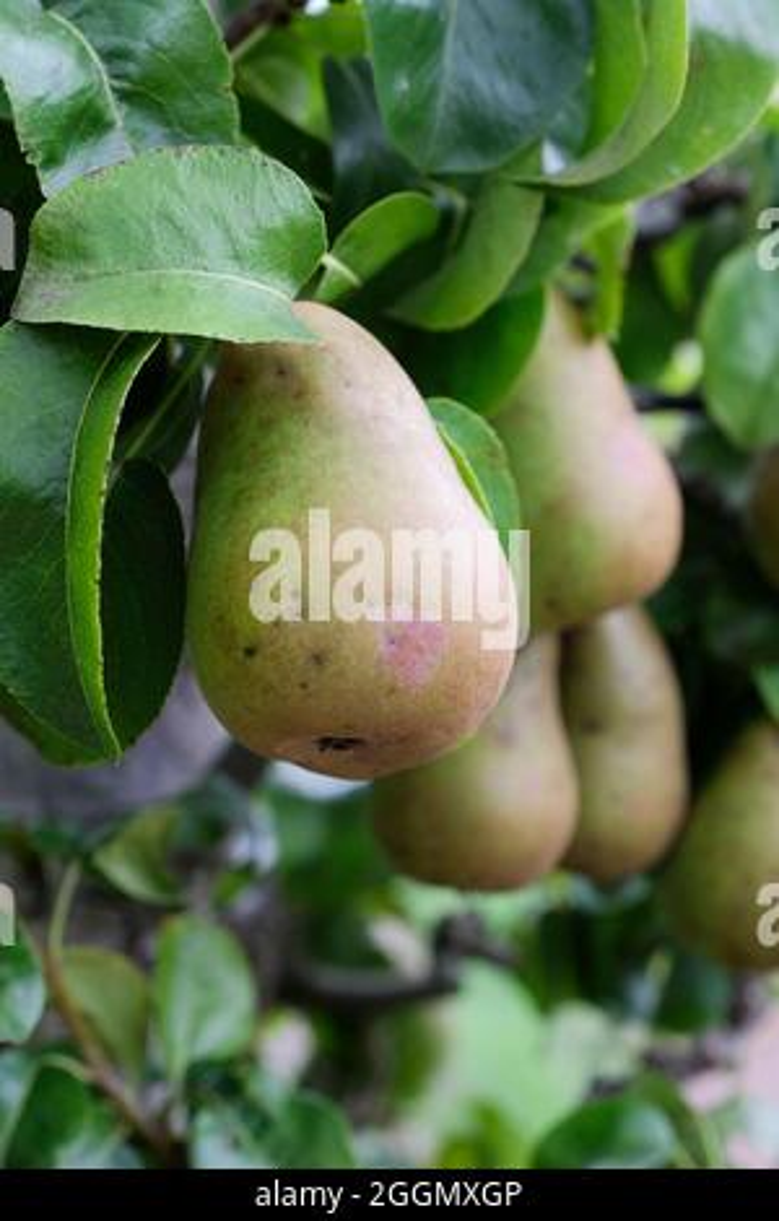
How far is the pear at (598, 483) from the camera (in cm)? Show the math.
Endpoints: (553, 293), (613, 609)
Real size ≈ 12.4 cm
Size in pixels = √((613 - 553)² + (609 - 293)²) = 322 px
Focal length ≈ 1840 px
Depth = focal length × real size / size in pixels = 1840 × 12.4 / 322 = 70.9 cm
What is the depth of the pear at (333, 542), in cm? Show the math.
Endpoints: (333, 309), (336, 778)
Real size ≈ 11.6 cm
Size in pixels = √((336 - 333)² + (778 - 309)²) = 469 px
Depth = focal length × real size / size in pixels = 1840 × 11.6 / 469 = 45.5 cm
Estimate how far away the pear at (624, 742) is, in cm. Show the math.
Endpoints: (621, 608), (626, 877)
Real size ≈ 12.5 cm
Size in pixels = √((626 - 621)² + (877 - 608)²) = 269 px
Depth = focal length × real size / size in pixels = 1840 × 12.5 / 269 = 85.5 cm
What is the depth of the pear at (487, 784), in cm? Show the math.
Endpoints: (531, 639), (531, 882)
Real size ≈ 10.4 cm
Size in pixels = 882 - 639 = 243 px
Depth = focal length × real size / size in pixels = 1840 × 10.4 / 243 = 78.7 cm
